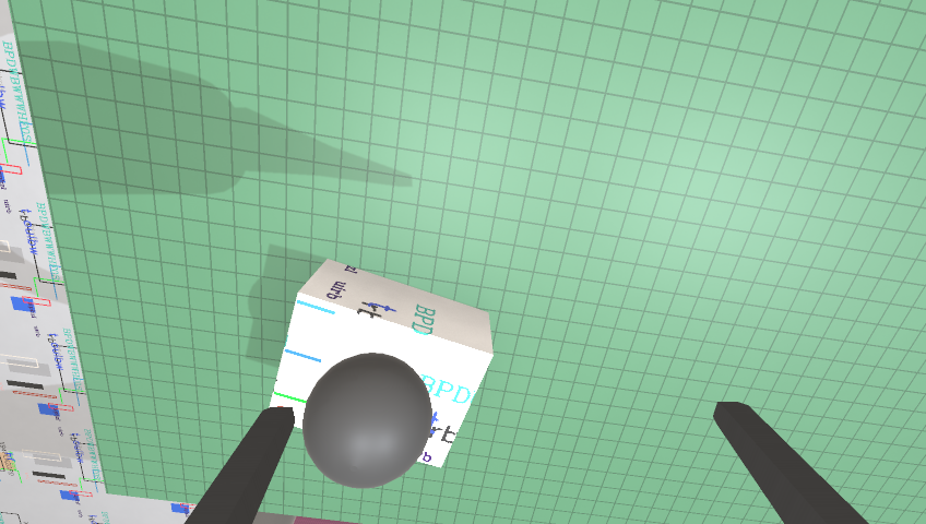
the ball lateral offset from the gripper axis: 4 cm left
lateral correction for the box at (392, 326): left
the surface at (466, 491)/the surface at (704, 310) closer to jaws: the surface at (704, 310)
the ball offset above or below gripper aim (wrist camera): 4 cm down
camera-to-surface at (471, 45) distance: 19 cm
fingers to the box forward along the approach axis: 9 cm
